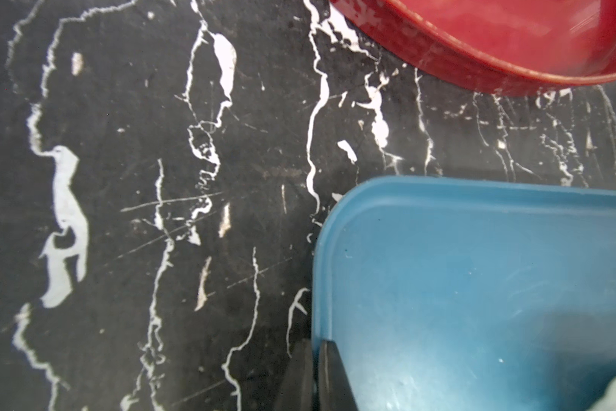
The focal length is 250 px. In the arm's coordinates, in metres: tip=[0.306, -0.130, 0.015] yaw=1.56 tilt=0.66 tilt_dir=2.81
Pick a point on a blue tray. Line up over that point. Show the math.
Blue tray: at (493, 295)
Going straight down, the gripper lands at: (313, 347)
Error right in the picture: about 0.080 m
Error up in the picture: about 0.018 m
Picture right, in the arm's axes = (cos(yaw), sin(yaw)) = (cos(1.56), sin(1.56)) = (0.011, 1.000)
Picture up, in the arm's axes = (-sin(yaw), cos(yaw)) = (-1.000, 0.011)
Move = error right * picture right + error up * picture up = 0.080 * (0.011, 1.000) + 0.018 * (-1.000, 0.011) = (-0.017, 0.080) m
Target = tip + move = (0.306, -0.130) + (-0.017, 0.080) = (0.289, -0.050) m
Distance to move = sqrt((-0.017)^2 + 0.080^2) = 0.082 m
Lined up before the move (within 0.02 m)? 0.082 >= 0.02, so no
